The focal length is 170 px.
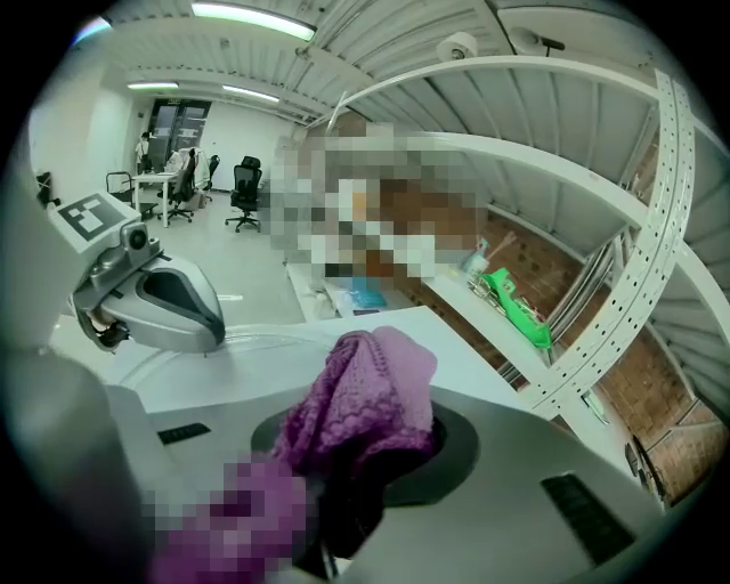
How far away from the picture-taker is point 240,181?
2.162 metres

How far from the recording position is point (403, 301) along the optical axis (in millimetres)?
1240

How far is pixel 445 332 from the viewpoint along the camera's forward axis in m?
0.285

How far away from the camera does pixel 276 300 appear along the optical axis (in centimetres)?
156.3

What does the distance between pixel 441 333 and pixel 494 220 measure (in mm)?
994

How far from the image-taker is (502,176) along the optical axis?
1.506 feet

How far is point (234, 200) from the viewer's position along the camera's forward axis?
220.9 cm

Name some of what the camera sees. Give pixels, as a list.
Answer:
- cloth (365, 389)

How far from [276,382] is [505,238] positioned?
93.6cm

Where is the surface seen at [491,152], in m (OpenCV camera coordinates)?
(0.327, -0.381, 0.324)

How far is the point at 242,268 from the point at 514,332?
2.336 meters

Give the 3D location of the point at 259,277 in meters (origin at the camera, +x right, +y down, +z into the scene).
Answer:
(-1.218, -0.182, 1.722)

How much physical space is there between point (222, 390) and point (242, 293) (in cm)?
177.3

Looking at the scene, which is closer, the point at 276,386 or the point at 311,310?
the point at 276,386

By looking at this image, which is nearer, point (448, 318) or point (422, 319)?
point (422, 319)

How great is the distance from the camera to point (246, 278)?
1.633 meters

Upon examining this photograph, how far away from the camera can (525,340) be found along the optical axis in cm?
33.9

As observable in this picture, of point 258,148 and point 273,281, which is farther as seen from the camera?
point 258,148
